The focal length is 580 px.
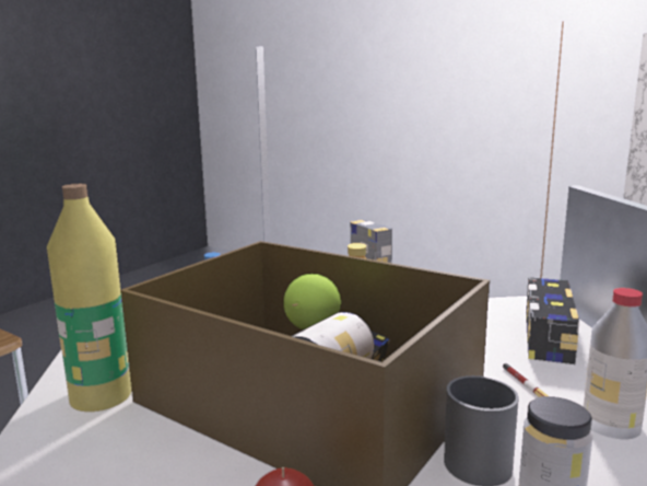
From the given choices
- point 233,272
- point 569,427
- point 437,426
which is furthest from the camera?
point 233,272

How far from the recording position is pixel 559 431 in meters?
0.543

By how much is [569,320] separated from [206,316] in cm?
56.5

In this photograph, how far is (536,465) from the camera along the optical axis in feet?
1.840

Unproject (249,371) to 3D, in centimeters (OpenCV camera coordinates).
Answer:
(-8.5, 14.8, 66.0)

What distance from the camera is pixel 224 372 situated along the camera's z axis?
685 mm

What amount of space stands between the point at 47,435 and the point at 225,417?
24.5 centimetres

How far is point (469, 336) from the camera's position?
75.3 cm

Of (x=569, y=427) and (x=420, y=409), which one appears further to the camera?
(x=420, y=409)

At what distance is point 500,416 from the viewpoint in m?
0.626

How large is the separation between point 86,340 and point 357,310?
406 millimetres

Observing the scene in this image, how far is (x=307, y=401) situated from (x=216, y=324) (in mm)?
141

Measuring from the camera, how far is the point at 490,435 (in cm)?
63.0

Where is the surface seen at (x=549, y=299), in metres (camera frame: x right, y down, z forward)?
(0.375, 0.095, 0.997)

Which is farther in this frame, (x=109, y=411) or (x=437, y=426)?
(x=109, y=411)

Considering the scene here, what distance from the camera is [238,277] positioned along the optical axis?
3.160 ft

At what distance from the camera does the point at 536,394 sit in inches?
32.73
